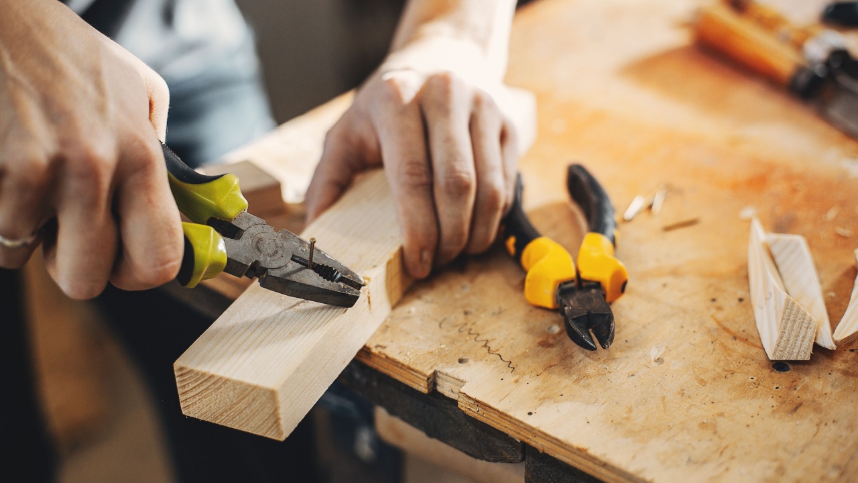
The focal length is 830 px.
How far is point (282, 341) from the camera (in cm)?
44.6
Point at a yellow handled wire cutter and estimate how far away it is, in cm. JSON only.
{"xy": [561, 269], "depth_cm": 50.2}
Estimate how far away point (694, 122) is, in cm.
72.3
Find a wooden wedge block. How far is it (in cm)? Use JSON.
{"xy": [775, 306], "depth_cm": 47.7}
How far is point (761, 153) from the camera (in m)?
0.67
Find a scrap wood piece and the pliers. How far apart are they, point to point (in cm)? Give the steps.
Scrap wood piece: pixel (297, 333), depth ≈ 45.2 cm
Pliers: pixel (249, 242), depth ≈ 44.2 cm
Offset in the image plane ≈ 5.5 cm
Depth offset = 45.2 − 44.2 = 1.0 cm
Distance = √(offset in the image plane² + depth offset²) = √(5.5² + 1.0²) = 5.6 cm
